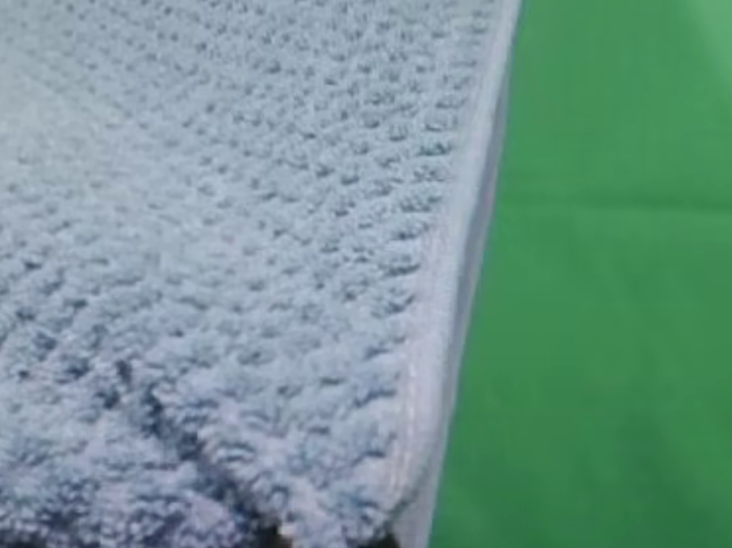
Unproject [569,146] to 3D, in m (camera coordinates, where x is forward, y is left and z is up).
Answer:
(0.313, -0.064, 0.040)

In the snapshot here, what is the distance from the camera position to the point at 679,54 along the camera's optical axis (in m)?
0.315

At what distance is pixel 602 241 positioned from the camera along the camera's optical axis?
0.304m

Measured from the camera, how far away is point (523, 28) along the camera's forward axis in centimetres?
32.5

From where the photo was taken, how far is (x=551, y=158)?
31.3cm

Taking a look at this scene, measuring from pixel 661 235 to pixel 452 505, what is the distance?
0.103 m

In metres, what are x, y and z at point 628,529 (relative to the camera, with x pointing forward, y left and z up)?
(0.282, -0.075, -0.074)

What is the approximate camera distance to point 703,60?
31.4 centimetres

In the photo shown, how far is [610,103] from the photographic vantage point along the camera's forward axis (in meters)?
0.315

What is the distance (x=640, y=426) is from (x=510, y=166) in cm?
9.0

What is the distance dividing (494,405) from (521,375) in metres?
0.012

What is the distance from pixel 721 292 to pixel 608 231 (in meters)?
0.037

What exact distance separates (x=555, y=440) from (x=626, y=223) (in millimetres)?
70

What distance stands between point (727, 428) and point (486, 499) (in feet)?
0.235

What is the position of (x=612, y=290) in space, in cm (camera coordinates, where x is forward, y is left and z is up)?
(30.0, -7.5, -0.5)

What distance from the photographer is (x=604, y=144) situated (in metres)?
0.312

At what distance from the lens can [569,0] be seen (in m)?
0.325

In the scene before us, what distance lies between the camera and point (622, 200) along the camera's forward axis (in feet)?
1.005
